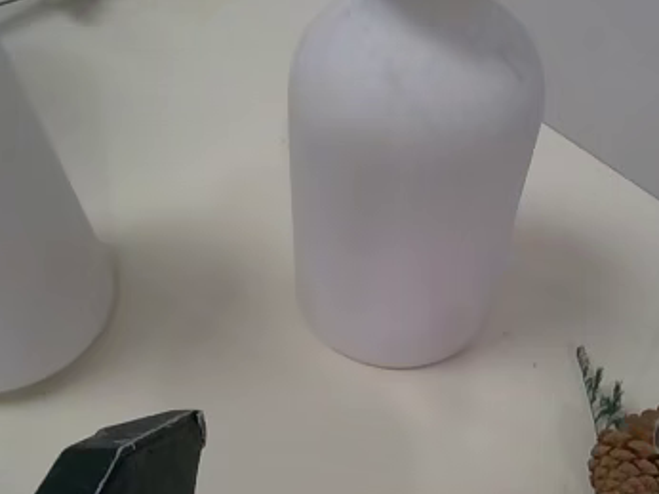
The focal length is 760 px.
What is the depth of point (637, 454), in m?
0.247
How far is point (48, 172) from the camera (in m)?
0.231
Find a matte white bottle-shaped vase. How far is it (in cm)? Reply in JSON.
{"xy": [416, 94], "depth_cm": 20.6}
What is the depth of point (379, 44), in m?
0.206
